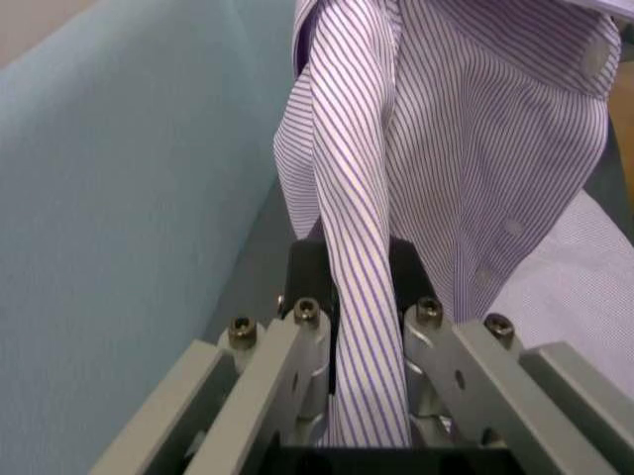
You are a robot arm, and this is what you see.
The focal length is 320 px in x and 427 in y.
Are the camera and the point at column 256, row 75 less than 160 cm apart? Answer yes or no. Yes
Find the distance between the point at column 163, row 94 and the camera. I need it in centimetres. About 49.2 cm
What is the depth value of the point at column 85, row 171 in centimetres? About 40.9 cm
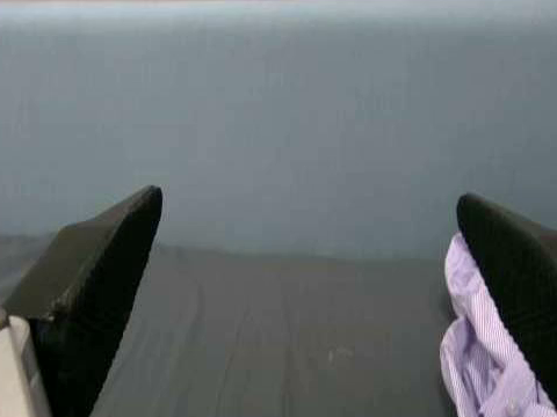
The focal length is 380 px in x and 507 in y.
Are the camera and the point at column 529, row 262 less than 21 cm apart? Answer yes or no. Yes
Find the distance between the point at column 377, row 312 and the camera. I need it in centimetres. About 51.5 cm
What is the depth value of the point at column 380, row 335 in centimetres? About 47.9 cm
